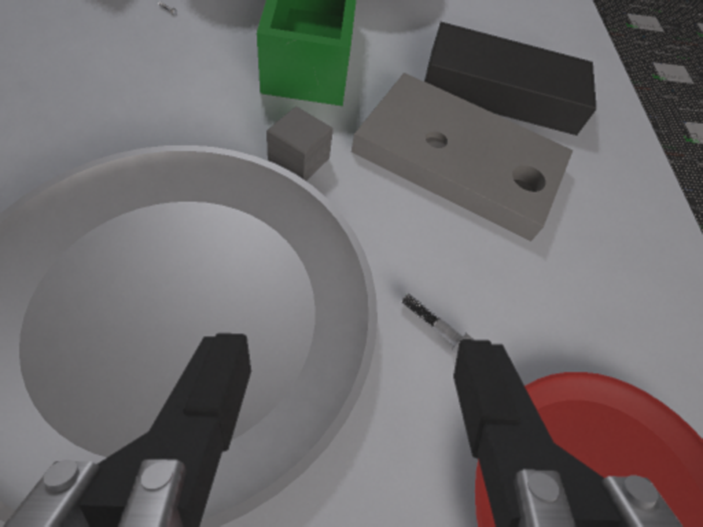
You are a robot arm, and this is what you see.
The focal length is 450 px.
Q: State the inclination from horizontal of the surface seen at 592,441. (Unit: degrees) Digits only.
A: 0
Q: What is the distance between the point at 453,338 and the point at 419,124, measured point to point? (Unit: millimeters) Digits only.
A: 156
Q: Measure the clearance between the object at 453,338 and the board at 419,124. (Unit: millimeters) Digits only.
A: 83
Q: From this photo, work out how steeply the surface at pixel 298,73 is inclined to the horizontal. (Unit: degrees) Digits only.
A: 90
